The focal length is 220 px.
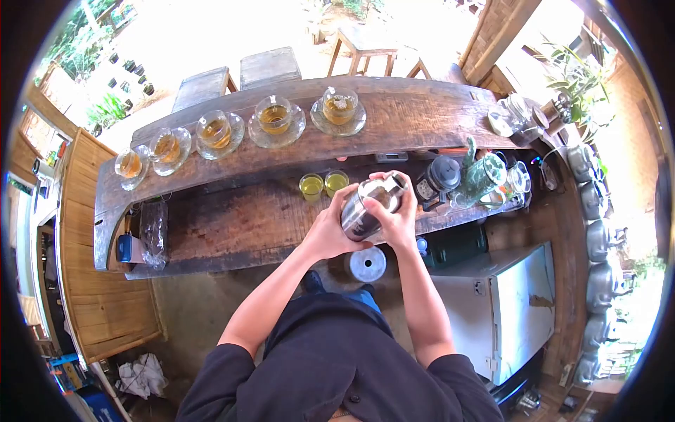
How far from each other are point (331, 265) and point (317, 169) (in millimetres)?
902

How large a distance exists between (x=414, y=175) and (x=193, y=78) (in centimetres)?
124.2

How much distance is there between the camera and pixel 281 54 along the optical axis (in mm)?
913

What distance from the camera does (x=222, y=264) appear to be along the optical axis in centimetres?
53.4

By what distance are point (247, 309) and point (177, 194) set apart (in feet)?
1.65

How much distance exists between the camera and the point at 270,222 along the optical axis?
1.915 ft

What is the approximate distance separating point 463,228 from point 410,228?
1146 mm

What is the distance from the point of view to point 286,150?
48.9cm

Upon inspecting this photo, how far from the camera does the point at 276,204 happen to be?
60.4cm

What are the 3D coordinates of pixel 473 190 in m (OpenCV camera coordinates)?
(0.399, -0.055, 0.569)

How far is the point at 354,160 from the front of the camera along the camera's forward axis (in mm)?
661

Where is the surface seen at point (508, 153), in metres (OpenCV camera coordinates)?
(0.708, -0.234, 0.697)

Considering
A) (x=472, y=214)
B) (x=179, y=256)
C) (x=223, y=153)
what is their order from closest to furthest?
(x=223, y=153) < (x=179, y=256) < (x=472, y=214)

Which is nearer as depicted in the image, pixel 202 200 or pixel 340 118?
pixel 340 118

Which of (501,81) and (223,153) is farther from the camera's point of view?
(501,81)

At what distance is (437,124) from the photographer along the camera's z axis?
562 millimetres

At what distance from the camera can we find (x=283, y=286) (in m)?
0.36

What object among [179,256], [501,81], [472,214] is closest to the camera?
[179,256]

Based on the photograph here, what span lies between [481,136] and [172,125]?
3.724ft

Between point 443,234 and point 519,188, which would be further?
point 443,234

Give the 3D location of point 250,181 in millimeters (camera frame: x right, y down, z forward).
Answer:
(-275, -83, 621)

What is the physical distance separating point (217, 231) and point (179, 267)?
173 millimetres

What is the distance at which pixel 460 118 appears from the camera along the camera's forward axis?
589 mm
